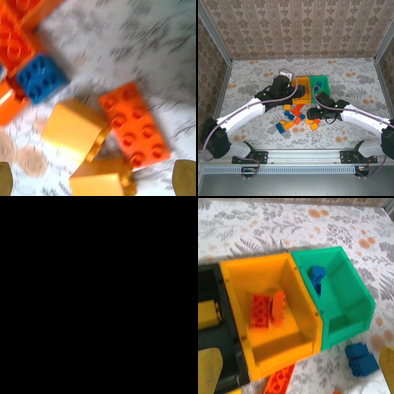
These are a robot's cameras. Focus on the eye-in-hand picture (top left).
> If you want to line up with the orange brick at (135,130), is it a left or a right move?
Right
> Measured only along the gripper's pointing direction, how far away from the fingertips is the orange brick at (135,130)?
6.4 centimeters
